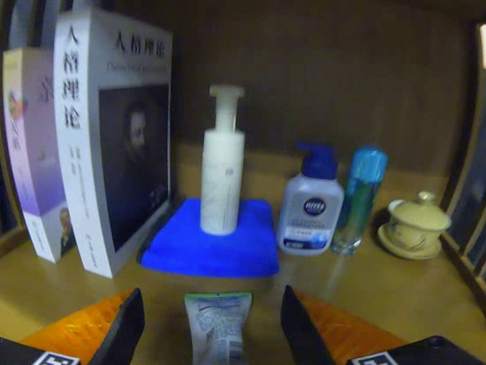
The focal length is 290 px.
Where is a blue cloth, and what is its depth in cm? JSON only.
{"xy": [190, 252], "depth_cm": 27.2}
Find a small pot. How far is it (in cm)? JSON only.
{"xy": [413, 228], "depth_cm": 26.2}
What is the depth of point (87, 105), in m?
0.189
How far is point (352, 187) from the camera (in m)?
0.272
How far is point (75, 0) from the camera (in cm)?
27.1
